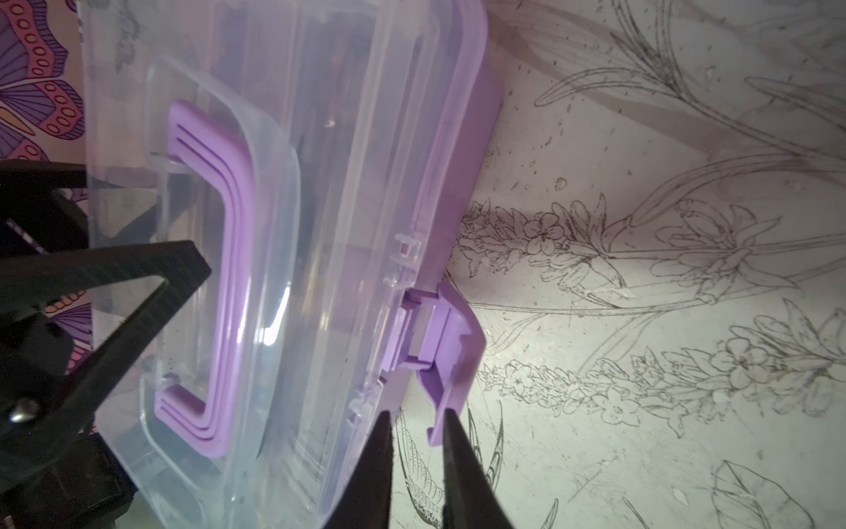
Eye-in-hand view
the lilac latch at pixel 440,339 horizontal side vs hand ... right
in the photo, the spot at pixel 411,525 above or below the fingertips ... below
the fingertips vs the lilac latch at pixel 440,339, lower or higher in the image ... lower
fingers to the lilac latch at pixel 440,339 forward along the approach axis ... 4.6 centimetres
